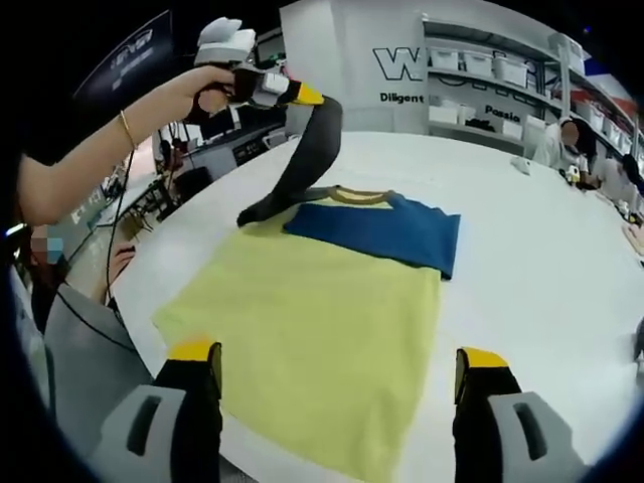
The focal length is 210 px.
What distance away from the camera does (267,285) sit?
0.264 metres

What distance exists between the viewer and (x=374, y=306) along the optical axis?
0.221m

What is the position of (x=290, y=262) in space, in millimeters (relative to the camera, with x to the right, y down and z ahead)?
(-59, 14, 292)

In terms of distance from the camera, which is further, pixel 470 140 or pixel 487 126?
pixel 470 140

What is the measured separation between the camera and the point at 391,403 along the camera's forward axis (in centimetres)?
14.3

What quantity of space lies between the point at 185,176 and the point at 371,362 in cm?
285.6

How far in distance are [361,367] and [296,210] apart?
0.304 meters

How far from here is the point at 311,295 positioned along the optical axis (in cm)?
24.5

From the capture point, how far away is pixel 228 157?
189.1 centimetres

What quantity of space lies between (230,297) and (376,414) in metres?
0.222

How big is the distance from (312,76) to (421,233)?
2.682 metres

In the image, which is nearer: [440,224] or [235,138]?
[440,224]

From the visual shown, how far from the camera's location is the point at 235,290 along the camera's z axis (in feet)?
0.864

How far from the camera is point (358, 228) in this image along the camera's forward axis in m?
0.325

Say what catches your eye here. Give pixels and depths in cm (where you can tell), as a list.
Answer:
- dark grey sleeve (308, 160): 24.6 cm
- white table (542, 262)
- yellow shirt (313, 332): 20.7 cm
- tan collar (360, 197): 40.1 cm

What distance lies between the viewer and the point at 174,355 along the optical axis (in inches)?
2.85

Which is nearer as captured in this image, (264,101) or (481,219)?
(264,101)

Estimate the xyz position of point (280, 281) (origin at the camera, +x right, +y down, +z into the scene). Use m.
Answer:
(-0.068, 0.038, 0.267)
